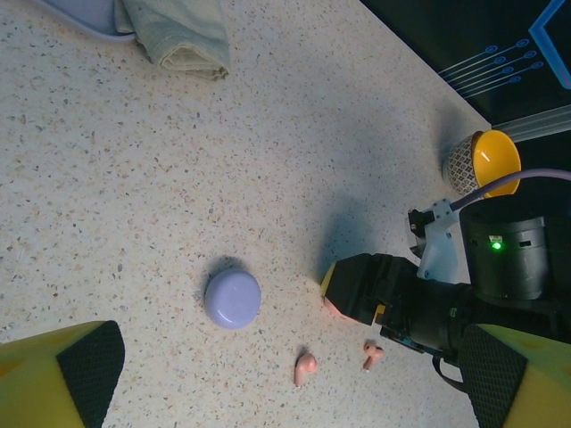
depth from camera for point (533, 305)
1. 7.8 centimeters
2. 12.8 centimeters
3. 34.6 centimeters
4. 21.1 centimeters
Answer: 4.
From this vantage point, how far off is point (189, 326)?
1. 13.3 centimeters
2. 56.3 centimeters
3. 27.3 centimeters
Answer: 3.
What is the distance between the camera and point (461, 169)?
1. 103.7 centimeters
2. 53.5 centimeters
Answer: 2.
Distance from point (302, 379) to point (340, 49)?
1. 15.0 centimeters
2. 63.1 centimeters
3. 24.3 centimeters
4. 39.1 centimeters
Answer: 4.
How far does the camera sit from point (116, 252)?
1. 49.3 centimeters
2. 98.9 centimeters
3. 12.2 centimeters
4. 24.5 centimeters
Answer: 4.
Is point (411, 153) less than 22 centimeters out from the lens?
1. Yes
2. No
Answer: 2.
